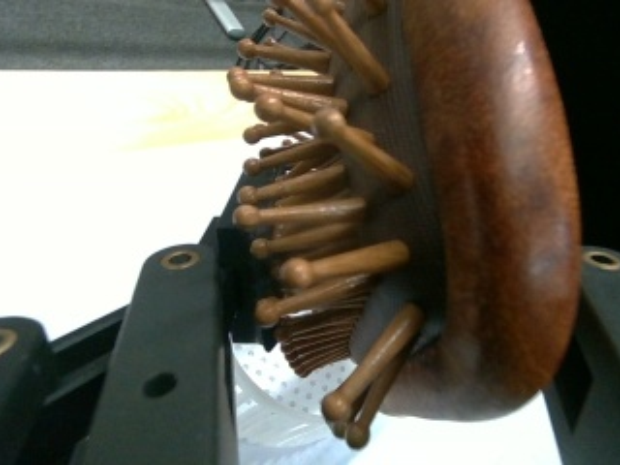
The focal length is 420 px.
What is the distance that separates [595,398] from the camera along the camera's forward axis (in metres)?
0.06

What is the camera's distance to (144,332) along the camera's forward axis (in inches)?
2.71

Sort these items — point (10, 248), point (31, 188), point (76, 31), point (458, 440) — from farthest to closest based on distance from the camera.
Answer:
1. point (76, 31)
2. point (458, 440)
3. point (31, 188)
4. point (10, 248)

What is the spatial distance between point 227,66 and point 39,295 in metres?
1.43

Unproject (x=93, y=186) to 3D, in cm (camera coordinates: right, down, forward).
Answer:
(-13.2, -2.8, 26.8)

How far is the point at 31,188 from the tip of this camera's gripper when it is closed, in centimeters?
22.5

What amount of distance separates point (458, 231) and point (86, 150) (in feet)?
0.98

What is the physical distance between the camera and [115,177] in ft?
0.91

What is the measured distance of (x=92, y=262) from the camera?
24.2 centimetres

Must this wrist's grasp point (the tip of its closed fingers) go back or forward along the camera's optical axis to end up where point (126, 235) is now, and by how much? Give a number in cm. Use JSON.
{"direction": "forward", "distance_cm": 15.3}

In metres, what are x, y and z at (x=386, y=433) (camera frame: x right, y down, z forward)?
(0.048, 0.124, 0.256)

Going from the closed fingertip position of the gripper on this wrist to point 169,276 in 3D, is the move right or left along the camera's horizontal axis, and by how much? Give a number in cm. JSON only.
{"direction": "left", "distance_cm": 3.9}

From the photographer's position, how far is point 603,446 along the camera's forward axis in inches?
2.41

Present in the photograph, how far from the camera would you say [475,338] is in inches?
2.35

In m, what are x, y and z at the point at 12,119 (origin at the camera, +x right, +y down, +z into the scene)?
(-0.194, -0.074, 0.288)

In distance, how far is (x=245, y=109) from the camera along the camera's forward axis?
39.1cm

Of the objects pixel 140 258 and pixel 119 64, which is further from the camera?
pixel 119 64

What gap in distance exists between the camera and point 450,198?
0.193ft

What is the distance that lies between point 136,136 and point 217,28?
146.1 cm

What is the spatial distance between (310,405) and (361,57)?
0.12 m

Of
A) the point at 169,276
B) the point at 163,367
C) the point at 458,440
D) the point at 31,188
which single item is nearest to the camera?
the point at 163,367

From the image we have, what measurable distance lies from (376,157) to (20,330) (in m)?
0.07

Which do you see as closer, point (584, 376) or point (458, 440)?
point (584, 376)

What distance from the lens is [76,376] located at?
0.244 ft

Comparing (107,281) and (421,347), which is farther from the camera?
(107,281)

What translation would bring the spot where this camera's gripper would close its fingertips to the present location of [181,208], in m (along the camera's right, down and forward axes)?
(-0.097, -0.011, 0.178)
